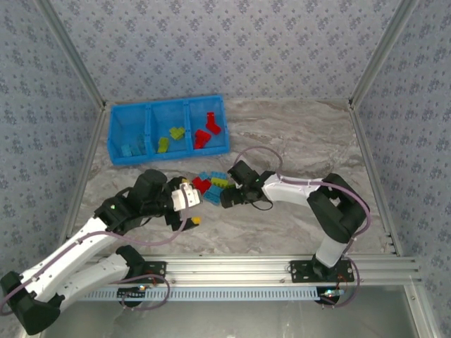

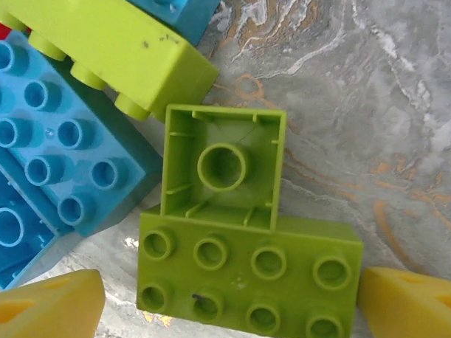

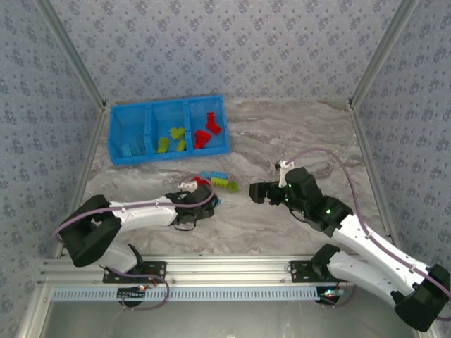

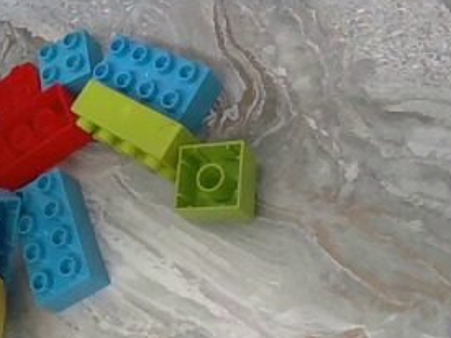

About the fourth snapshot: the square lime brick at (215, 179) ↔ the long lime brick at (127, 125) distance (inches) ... 2.0
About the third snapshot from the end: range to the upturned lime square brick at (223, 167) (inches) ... 3.5
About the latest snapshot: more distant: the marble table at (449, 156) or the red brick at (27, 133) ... red brick
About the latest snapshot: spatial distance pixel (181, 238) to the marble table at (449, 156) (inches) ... 5.0
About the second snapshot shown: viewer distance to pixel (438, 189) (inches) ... 3.4
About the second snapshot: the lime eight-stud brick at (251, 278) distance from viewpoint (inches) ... 3.1
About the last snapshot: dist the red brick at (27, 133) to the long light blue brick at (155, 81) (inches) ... 3.0
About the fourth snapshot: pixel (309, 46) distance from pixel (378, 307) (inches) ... 5.1
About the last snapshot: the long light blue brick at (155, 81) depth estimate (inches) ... 12.7
